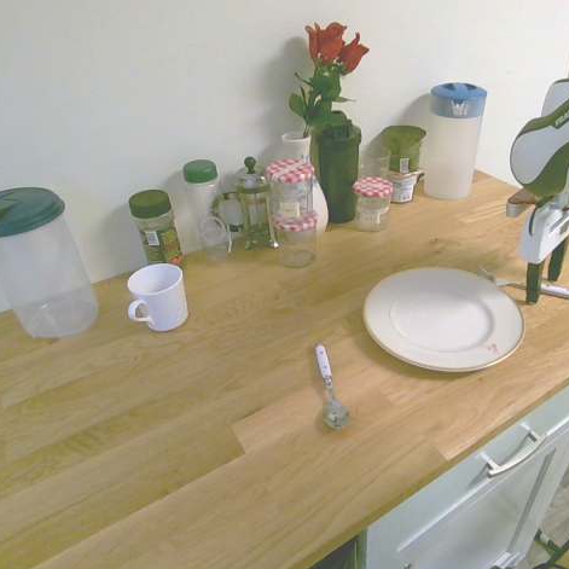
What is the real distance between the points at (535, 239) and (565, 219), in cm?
9.9
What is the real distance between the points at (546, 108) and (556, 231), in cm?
18.7
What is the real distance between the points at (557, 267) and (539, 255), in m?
0.161
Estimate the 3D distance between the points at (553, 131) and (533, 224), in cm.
17.2
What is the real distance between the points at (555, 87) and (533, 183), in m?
0.167
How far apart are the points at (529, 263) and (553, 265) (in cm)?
11.0
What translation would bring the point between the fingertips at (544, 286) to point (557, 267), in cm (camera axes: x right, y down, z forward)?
2.8, -3.5, 0.9
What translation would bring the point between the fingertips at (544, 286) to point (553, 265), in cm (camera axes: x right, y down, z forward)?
2.2, -3.9, 1.2
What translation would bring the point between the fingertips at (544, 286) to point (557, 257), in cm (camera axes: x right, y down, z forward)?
2.4, -5.2, 0.1
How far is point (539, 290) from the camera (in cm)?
80.2
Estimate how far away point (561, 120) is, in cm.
55.3
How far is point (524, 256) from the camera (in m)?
0.738
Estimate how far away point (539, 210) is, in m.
0.712
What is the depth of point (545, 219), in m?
0.706
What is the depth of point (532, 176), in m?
0.609
